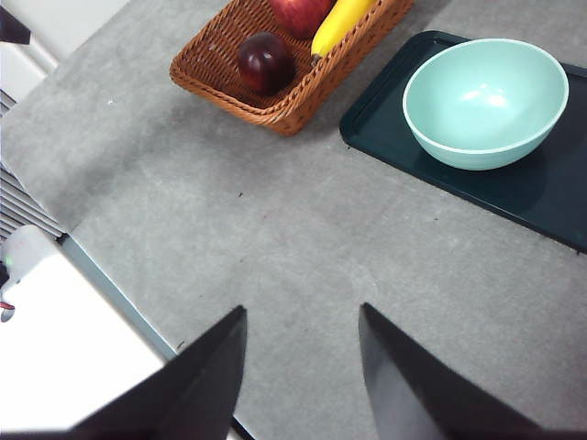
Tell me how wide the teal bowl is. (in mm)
118
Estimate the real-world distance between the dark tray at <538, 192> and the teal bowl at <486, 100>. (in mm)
103
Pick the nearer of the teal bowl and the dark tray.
dark tray
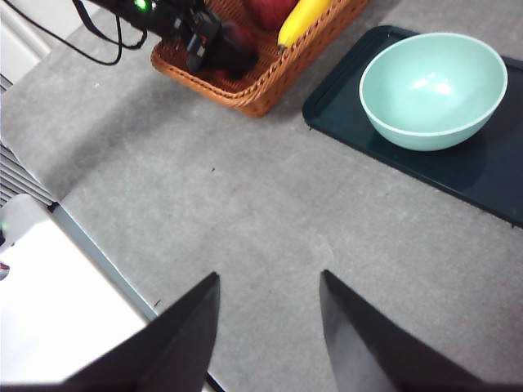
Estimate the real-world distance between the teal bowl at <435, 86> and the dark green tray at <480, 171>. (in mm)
105
